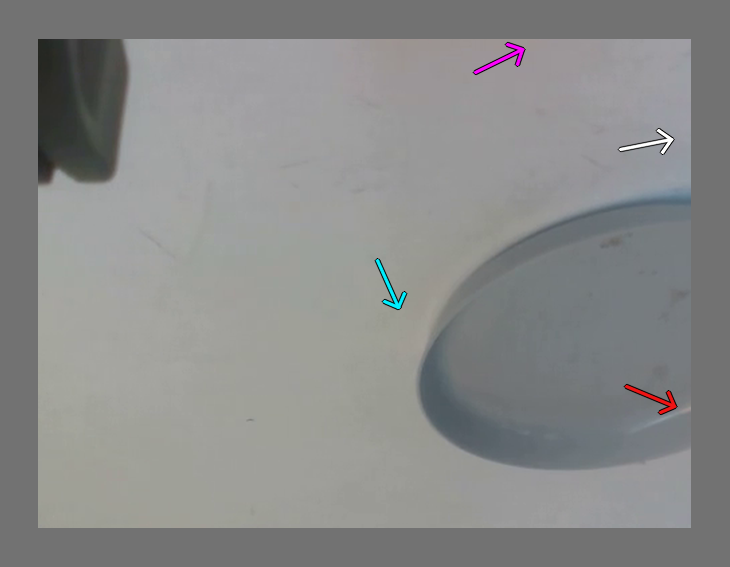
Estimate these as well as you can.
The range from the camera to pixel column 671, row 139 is 304 mm.
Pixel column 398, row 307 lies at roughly 374 mm from the camera.
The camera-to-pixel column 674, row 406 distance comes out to 437 mm.
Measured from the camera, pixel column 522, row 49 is 274 mm away.
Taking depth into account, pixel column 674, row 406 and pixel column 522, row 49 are 246 mm apart.
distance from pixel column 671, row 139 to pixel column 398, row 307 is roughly 138 mm
